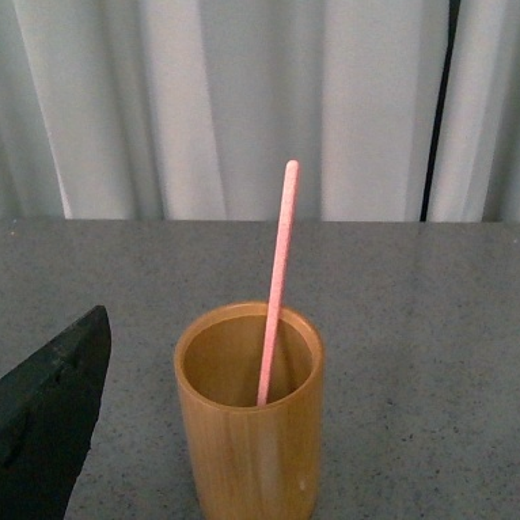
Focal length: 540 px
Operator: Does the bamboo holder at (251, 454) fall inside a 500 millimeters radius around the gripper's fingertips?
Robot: Yes
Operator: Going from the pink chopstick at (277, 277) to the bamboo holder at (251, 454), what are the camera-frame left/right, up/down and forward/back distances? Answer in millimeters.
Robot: Left: 13 millimeters, then down: 88 millimeters, then back: 30 millimeters
